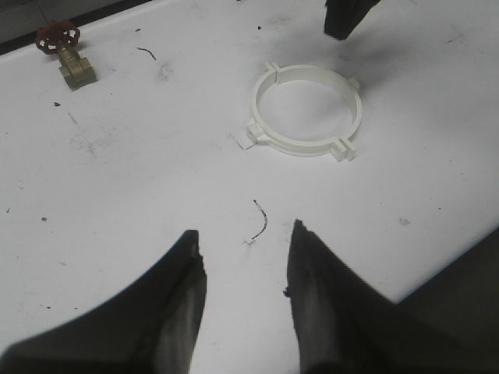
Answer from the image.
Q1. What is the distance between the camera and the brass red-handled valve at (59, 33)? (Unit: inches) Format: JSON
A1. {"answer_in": 17.7}

